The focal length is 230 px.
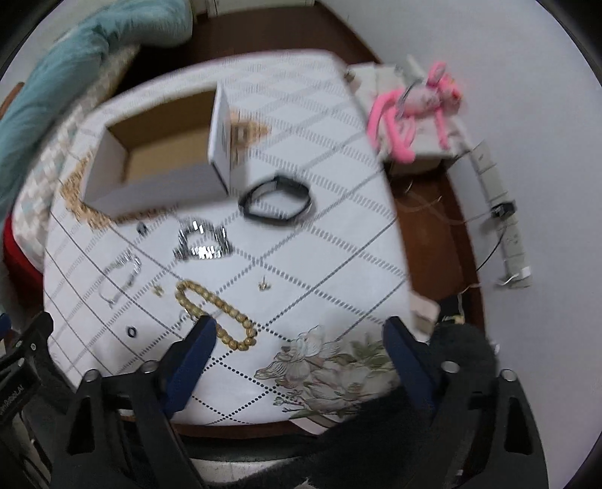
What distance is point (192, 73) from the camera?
0.294 meters

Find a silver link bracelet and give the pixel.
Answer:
(203,243)

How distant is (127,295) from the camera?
219 mm

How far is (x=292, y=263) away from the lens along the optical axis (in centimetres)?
23.5

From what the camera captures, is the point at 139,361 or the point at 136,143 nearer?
the point at 139,361

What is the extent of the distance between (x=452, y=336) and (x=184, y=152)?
15.61 inches

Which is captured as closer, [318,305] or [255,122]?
[318,305]

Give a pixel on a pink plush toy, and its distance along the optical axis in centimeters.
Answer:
[414, 109], 55.6 centimeters

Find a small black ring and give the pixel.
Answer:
[132, 332]

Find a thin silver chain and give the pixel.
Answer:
(120, 277)

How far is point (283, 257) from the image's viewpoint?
0.236 m

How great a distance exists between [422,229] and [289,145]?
62.2 cm

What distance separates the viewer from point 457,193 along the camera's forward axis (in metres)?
0.648

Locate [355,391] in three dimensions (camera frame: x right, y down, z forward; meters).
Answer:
(0.059, 0.143, 0.210)

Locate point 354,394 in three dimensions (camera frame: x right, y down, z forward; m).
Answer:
(0.058, 0.146, 0.209)

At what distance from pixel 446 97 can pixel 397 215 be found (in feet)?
1.420

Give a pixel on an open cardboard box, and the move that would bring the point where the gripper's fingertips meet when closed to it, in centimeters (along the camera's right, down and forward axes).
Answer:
[166, 151], offset (-18.3, -17.9, 12.6)

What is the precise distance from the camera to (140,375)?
0.062 metres

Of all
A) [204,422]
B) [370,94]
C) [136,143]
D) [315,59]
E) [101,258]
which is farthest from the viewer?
[370,94]

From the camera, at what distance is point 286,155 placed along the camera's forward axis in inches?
10.25

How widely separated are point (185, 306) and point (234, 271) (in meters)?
0.066

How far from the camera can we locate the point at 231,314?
22.0 centimetres

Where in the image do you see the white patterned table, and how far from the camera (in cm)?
(339, 226), 24.5 cm
